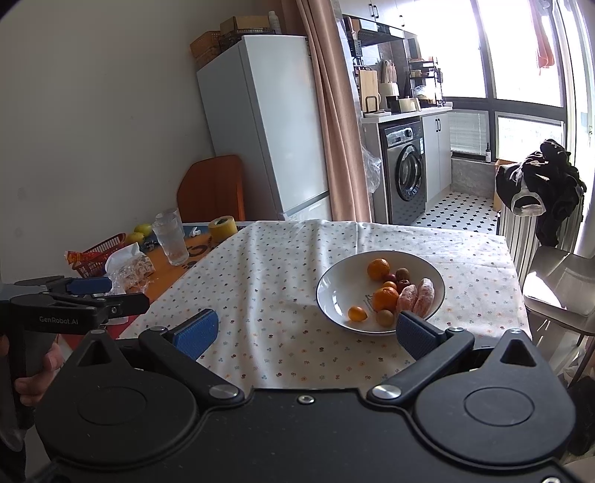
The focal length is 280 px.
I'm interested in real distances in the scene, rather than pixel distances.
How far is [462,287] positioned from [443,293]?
8.2 cm

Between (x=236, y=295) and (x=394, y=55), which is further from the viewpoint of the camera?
(x=394, y=55)

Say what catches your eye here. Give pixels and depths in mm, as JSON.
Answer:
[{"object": "red basket", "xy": [99, 253], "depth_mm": 699}, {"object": "small kumquat", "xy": [357, 313], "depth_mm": 407}, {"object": "white bowl", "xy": [335, 290], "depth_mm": 474}]

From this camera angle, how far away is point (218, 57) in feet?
3.57

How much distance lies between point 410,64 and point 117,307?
3.15 meters

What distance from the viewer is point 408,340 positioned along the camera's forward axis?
11.2 centimetres

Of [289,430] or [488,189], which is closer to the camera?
[289,430]

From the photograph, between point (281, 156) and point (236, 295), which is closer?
point (236, 295)

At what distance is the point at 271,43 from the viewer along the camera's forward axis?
1.01 metres

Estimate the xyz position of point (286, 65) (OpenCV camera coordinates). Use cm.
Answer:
(-8.9, -84.8, 110.8)

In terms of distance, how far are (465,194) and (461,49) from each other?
1542 mm

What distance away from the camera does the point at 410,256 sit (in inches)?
18.98

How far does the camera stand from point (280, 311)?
47.5 cm

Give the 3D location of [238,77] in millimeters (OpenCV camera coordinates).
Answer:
(-306, -764, 1073)

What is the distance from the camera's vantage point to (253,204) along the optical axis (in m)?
1.42

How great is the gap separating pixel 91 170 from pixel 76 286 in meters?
1.26

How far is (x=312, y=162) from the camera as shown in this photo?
1362 mm

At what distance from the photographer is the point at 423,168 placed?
6.797ft
